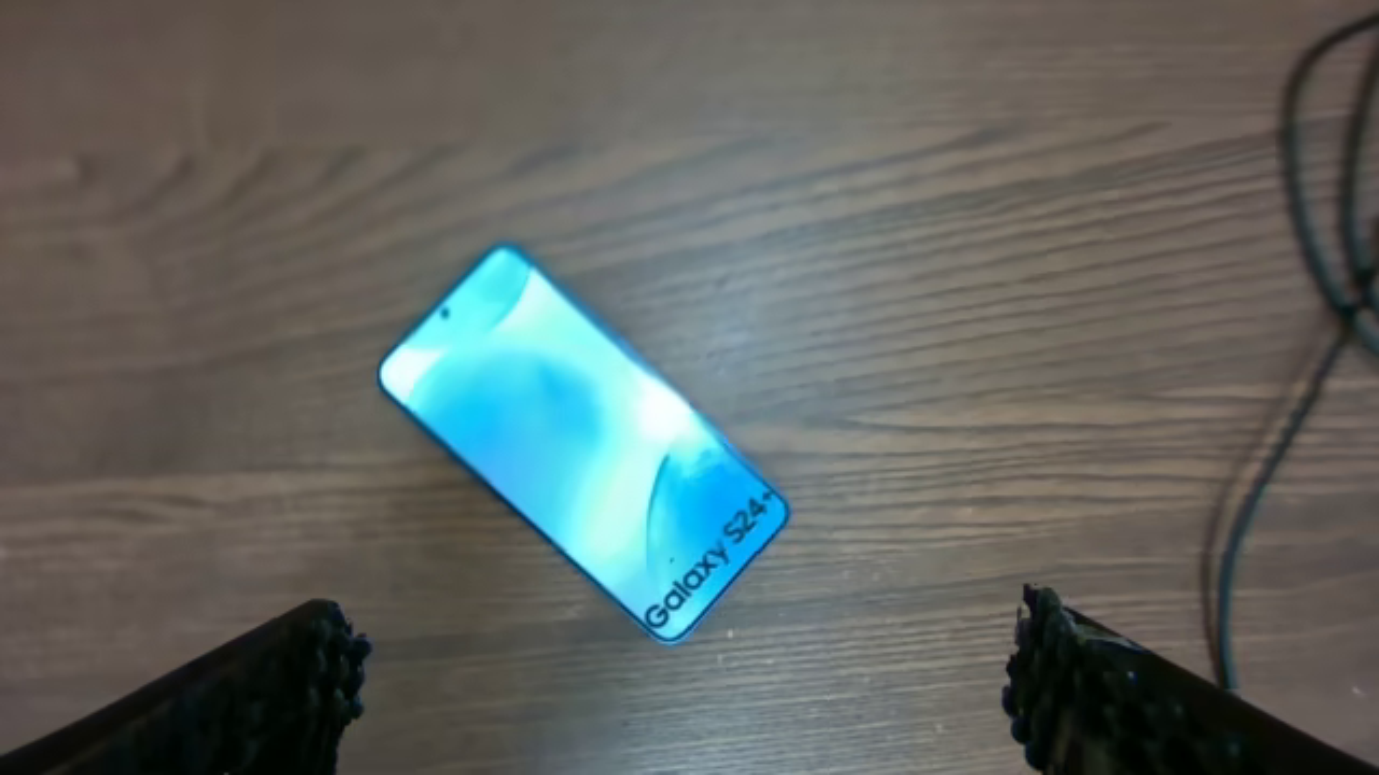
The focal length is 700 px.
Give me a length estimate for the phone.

About 6.1 in.

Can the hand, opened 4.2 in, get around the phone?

Yep.

